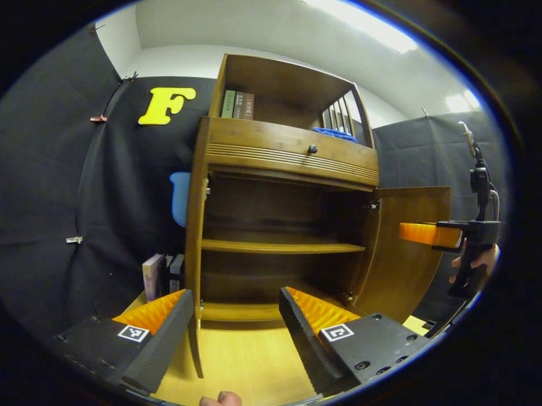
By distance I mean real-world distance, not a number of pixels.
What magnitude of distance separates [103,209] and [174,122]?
64.4 centimetres

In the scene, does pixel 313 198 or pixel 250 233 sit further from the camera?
pixel 313 198

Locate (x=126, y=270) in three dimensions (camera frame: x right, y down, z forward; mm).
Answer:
(-743, 419, 660)

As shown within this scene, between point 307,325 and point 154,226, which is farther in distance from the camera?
point 154,226

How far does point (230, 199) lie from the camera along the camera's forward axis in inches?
30.99

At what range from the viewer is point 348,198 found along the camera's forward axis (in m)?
0.700

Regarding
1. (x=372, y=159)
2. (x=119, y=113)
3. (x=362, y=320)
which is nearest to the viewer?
(x=362, y=320)

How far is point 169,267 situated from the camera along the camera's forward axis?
1.646 feet

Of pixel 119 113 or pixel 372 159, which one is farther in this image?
pixel 119 113

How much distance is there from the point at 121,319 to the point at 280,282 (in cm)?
88.5

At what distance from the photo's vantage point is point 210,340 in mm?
389

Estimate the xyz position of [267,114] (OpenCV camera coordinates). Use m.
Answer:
(0.006, -0.539, 0.865)

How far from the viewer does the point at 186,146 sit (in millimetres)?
790

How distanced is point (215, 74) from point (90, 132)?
2.899ft

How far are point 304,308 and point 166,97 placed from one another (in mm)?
1166

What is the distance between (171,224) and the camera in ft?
2.523

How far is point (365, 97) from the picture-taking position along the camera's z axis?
4.117ft

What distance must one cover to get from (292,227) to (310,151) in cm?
49.5

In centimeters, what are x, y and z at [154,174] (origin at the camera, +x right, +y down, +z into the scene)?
(-55.4, -16.4, 73.4)

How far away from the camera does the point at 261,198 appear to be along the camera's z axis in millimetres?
832

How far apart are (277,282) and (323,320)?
0.844 meters

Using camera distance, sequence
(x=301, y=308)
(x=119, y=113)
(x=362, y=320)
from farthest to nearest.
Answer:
1. (x=119, y=113)
2. (x=301, y=308)
3. (x=362, y=320)

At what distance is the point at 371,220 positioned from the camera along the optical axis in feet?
1.797
